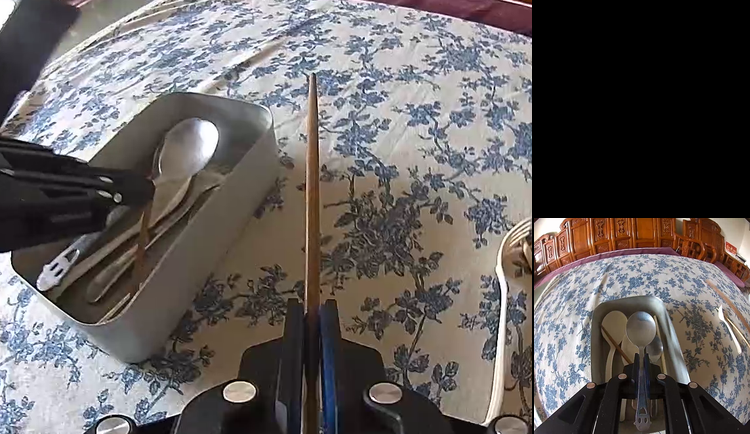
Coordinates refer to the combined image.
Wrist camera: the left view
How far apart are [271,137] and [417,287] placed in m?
0.151

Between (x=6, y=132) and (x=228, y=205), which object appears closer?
(x=228, y=205)

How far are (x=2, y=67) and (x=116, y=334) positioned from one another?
15.0 cm

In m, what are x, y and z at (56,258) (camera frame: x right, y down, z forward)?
(-0.154, 0.030, 0.267)

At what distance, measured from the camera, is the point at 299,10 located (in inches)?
23.03

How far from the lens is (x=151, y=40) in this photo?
1.915ft

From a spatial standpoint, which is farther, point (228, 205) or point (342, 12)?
point (342, 12)

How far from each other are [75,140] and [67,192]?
0.952ft

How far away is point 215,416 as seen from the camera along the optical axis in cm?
7.2

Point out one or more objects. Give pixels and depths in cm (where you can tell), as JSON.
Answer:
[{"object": "white fork", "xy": [502, 295], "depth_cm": 22.9}, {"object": "dark chopstick", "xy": [311, 198]}, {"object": "metal tray", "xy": [177, 268], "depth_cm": 23.6}]

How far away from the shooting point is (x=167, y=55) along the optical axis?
528 millimetres

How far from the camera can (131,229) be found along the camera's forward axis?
30.1cm

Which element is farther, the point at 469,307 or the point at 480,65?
the point at 480,65

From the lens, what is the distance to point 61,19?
131 millimetres

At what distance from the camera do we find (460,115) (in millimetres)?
361

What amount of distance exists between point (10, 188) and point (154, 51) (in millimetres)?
476

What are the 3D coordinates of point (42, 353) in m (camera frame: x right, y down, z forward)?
(-0.165, 0.097, 0.251)

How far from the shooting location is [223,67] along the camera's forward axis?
47.8cm
